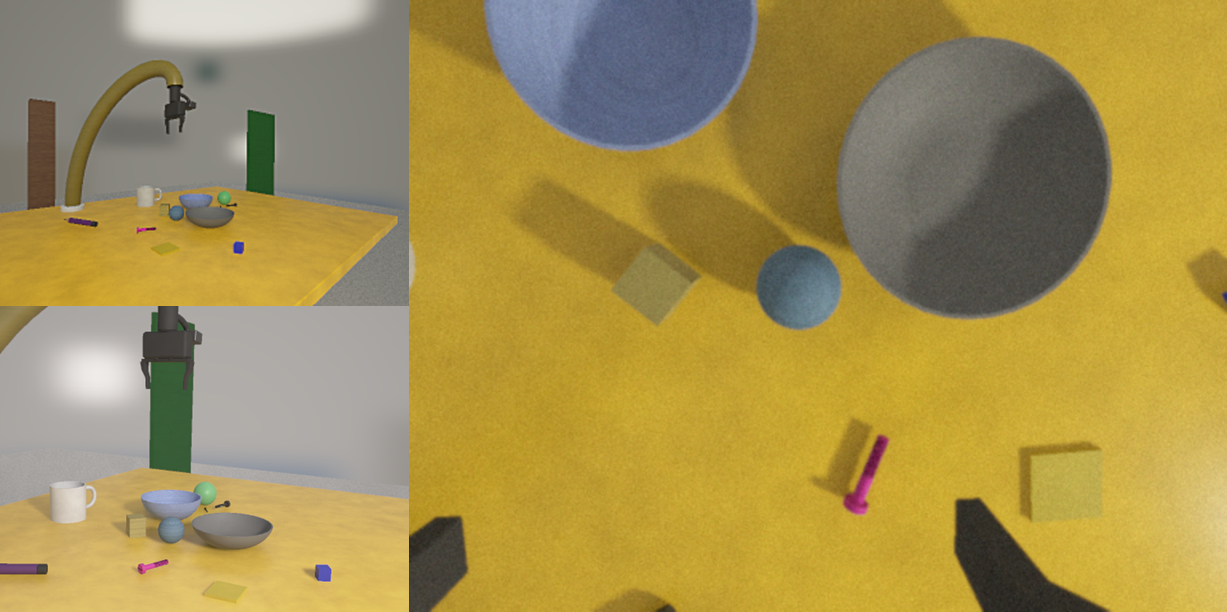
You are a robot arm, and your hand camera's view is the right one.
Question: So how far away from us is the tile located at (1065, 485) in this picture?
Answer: Approx. 44.8 centimetres

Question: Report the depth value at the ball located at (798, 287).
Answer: Approx. 36.4 centimetres

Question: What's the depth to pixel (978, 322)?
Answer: Approx. 43.0 centimetres

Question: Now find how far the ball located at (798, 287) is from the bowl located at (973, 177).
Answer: Approx. 15.1 centimetres

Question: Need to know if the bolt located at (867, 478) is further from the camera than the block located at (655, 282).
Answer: Yes

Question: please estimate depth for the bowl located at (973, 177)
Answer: Approx. 40.9 centimetres

